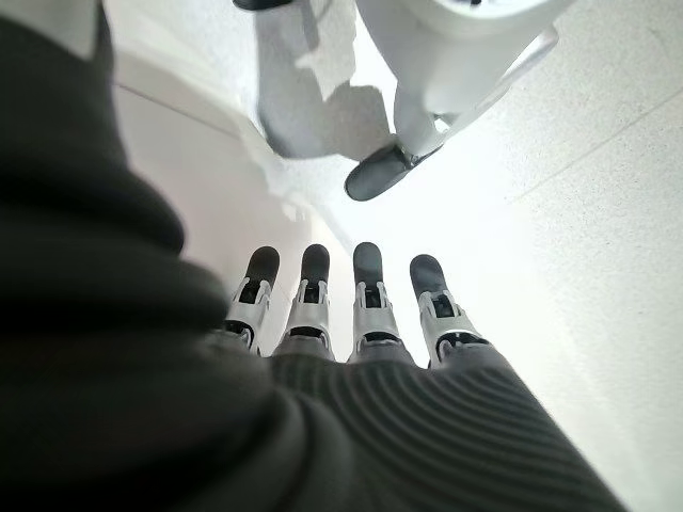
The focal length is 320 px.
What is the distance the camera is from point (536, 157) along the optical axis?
49.3 centimetres

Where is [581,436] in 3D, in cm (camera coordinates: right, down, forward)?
(49.3, 32.9, 57.6)

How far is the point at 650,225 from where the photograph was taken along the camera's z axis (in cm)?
49.6

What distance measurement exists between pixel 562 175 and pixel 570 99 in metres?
0.112

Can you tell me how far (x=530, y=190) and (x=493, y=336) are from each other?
0.253 m

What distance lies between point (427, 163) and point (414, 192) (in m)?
0.049

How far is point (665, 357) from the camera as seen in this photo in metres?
0.533

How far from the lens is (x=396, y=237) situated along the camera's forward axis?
53.8 centimetres

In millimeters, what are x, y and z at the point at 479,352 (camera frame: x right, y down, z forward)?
(43, 24, 82)

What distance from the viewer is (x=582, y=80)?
0.466 metres

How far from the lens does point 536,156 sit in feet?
1.618

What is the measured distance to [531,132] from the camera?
0.487 m

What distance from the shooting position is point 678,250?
1.636ft

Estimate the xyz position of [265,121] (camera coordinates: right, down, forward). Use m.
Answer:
(-0.081, -0.227, 0.519)

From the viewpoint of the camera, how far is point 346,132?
20.16 inches

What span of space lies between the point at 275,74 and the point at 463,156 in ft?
1.071

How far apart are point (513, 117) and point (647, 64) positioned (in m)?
0.206

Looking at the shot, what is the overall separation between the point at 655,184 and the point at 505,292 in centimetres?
27.9
